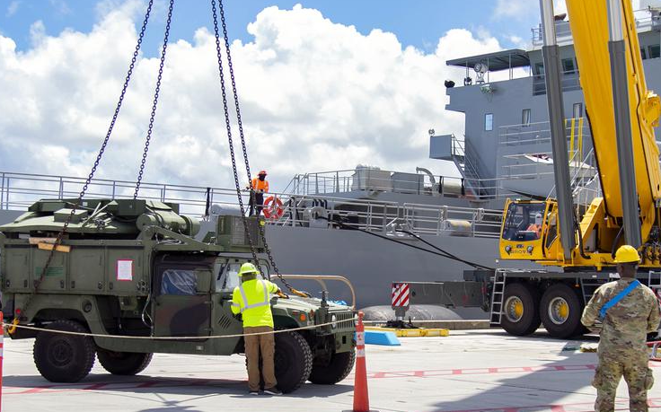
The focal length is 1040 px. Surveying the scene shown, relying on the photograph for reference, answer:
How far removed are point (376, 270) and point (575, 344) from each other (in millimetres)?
8980

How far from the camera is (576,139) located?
34963 millimetres

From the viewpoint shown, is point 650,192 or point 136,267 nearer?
point 136,267

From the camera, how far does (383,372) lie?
15282 mm

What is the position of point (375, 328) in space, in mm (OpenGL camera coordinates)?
(1034, -2805, -23743)

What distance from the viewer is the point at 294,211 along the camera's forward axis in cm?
2925

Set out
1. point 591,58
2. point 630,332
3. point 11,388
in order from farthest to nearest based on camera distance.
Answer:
point 591,58 → point 11,388 → point 630,332

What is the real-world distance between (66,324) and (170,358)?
4432mm

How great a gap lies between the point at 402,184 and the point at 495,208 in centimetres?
338

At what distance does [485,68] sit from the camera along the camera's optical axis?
41186 millimetres

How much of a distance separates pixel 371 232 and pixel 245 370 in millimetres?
14542

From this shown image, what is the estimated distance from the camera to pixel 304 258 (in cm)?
2885

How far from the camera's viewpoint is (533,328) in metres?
25.2

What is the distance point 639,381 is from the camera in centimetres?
833

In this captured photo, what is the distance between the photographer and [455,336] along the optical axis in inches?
989

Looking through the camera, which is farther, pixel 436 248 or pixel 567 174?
pixel 436 248

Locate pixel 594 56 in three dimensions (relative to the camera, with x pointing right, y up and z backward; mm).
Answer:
(4746, 2675, -18659)

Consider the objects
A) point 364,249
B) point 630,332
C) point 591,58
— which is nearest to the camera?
point 630,332

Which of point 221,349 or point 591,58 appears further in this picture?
point 591,58

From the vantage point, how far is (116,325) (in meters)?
13.7

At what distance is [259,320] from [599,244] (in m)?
11.3

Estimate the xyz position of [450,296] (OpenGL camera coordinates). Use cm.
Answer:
(302, -229, -2625)

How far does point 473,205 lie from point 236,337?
26.7 metres
